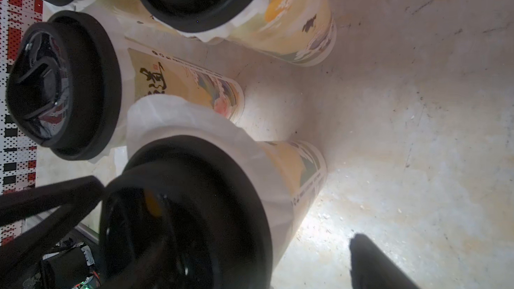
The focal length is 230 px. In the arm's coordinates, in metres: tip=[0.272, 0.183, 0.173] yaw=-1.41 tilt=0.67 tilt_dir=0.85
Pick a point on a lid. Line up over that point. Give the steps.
Lid: pixel (212, 178)
Spot straight below the gripper: (260, 257)
Gap right in the picture ≈ -0.014 m
Gap up in the picture ≈ 0.031 m
Picture right, in the arm's axes = (cos(yaw), sin(yaw)) = (cos(-1.41), sin(-1.41)) = (0.160, -0.987)
Picture up, in the arm's axes = (-sin(yaw), cos(yaw)) = (0.987, 0.160)
Move = gap right × picture right + gap up × picture up = -0.014 × (0.160, -0.987) + 0.031 × (0.987, 0.160) = (0.028, 0.019) m
Goal = tip + move = (0.272, 0.183) + (0.028, 0.019) = (0.300, 0.202) m
Length of the move = √(0.028² + 0.019²) = 0.034 m
Lined up before moving (within 0.02 m)? 0.034 ≥ 0.02, so no
